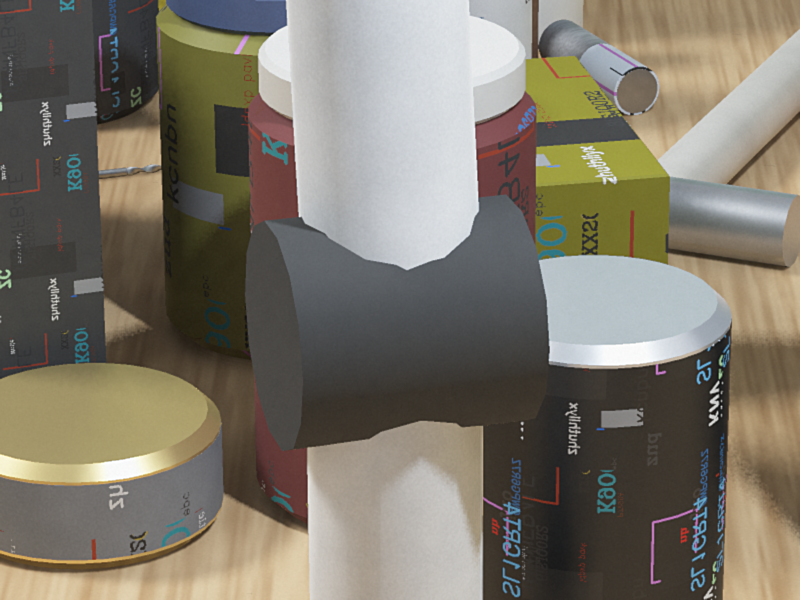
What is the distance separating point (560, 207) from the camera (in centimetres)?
116.9

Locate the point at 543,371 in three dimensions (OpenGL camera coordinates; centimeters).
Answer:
(3.5, -1.7, -86.6)

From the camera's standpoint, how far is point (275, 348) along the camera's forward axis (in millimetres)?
871

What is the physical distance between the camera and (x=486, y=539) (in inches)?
38.95

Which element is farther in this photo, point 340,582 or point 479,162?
point 479,162

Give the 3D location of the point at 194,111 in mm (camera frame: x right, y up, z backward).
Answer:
(-69, 63, -1193)

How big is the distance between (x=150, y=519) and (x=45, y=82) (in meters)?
0.144

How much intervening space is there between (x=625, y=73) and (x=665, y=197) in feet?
0.914

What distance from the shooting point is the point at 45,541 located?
3.506 ft

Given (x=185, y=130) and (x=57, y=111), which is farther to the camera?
(x=185, y=130)

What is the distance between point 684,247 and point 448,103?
1.525 feet

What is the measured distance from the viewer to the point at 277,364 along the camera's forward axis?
871mm

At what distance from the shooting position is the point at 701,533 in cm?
98.5

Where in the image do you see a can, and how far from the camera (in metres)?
(105, 465), 1.063 metres

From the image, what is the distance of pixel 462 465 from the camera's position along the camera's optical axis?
34.64 inches

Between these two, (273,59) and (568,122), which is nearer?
(273,59)

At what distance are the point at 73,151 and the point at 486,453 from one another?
21.0 cm

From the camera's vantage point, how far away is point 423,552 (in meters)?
0.881
